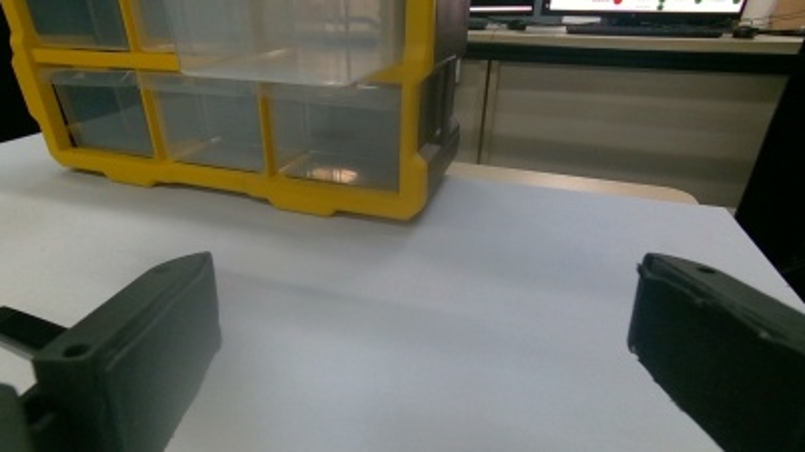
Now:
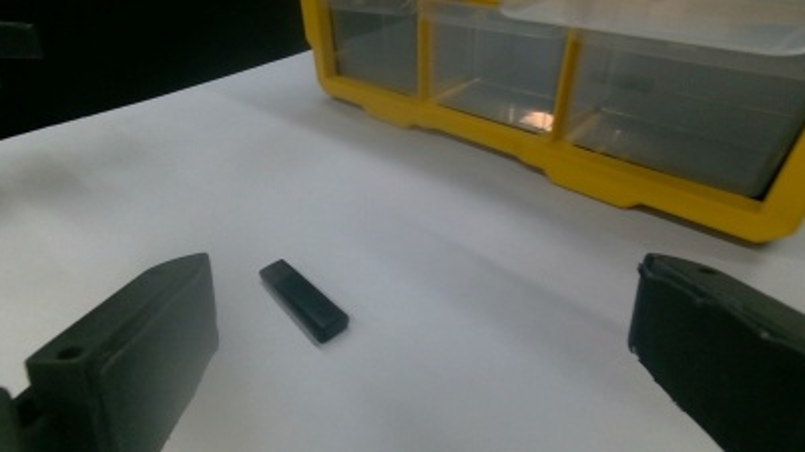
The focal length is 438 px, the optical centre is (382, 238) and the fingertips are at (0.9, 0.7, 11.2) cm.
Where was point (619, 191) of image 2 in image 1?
[323, 204]
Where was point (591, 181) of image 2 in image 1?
[303, 201]
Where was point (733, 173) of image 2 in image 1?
[386, 178]
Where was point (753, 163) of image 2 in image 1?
[393, 170]
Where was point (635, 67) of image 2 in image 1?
[330, 117]
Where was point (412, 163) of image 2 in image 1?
[155, 212]
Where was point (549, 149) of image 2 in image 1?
[268, 182]
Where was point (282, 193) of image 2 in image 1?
[7, 255]
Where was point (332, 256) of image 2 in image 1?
[66, 294]
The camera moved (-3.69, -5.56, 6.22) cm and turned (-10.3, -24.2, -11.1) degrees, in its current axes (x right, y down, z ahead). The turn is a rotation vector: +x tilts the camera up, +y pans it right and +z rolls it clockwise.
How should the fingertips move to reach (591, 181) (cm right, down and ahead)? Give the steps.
Match in image 1: (303, 201)
Lens distortion: small
Corrected for the turn = (303, 201) rotated by (10.3, 24.2, 11.1) degrees = (508, 121)
Disparity in x = 508 - 591 = -83 px
Pixels from centre = 508 - 382 = 126 px
Depth = (focal length × move right - pixels from centre × move ahead) / disparity = (438 × (-3.69) - 126 × 6.22) / (-83) = (-1616.22 - 783.72) / (-83) = -2399.94 / (-83) = 28.9 cm
Right of the camera = (x - centre x) × depth / focal length = (591 - 382) × 28.9 / 438 = 13.8 cm
Down from the camera = (y - centre y) × depth / focal length = (181 - 238) × 28.9 / 438 = -3.8 cm
Offset = (right, down, depth) - fingertips = (13.8, -3.8, 28.9) - (0.9, 0.7, 11.2) = (12.9, -4.5, 17.7) cm
Between the fingers? no
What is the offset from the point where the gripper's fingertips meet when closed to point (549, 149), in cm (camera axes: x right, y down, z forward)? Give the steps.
Match in image 1: (268, 182)
Lens distortion: small
Corrected for the turn = (268, 182) rotated by (10.3, 24.2, 11.1) degrees = (476, 96)
Disparity in x = 476 - 549 = -73 px
Pixels from centre = 476 - 382 = 94 px
Depth = (focal length × move right - pixels from centre × move ahead) / disparity = (438 × (-3.69) - 94 × 6.22) / (-73) = (-1616.22 - 584.68) / (-73) = -2200.9 / (-73) = 30.1 cm
Right of the camera = (x - centre x) × depth / focal length = (549 - 382) × 30.1 / 438 = 11.5 cm
Down from the camera = (y - centre y) × depth / focal length = (149 - 238) × 30.1 / 438 = -6.1 cm
Offset = (right, down, depth) - fingertips = (11.5, -6.1, 30.1) - (0.9, 0.7, 11.2) = (10.6, -6.8, 18.9) cm
Between the fingers? no
